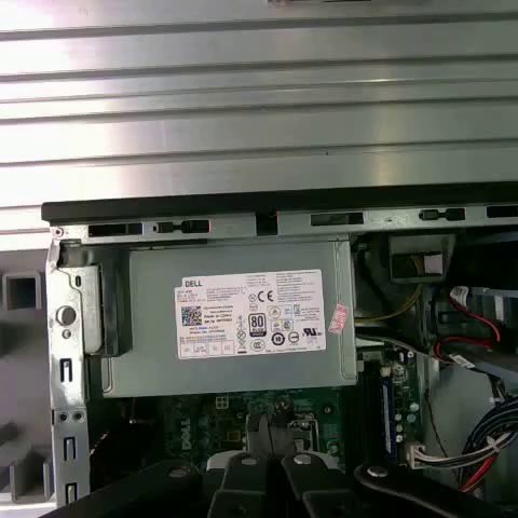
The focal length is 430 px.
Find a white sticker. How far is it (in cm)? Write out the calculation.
Position in the image: (264, 312)
Edges: (176, 319), (323, 309)
Apparent size = sqrt((323 - 176)^2 + (319 - 309)^2) = 147 px
True size: about 7.6 cm
Depth = focal length * true size / apparent size = 430 * 7.6 / 147 = 22.2 cm
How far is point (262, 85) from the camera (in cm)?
38.6
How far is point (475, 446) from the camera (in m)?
0.318
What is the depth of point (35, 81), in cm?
38.1
